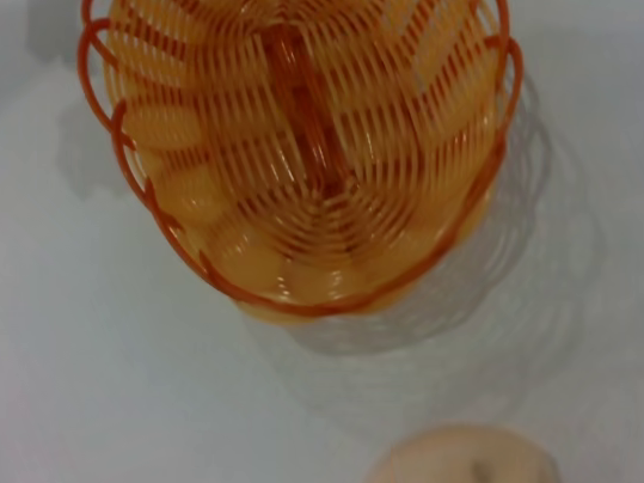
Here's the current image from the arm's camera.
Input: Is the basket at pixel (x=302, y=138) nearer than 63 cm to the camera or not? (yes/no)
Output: yes
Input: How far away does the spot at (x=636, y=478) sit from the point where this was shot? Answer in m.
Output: 0.232 m
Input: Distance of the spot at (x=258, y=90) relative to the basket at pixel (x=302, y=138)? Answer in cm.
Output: 2.9 cm
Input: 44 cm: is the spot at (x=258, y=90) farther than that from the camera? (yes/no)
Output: no
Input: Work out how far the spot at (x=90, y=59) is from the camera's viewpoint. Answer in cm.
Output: 32.5 cm
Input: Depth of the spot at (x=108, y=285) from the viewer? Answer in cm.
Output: 27.9 cm
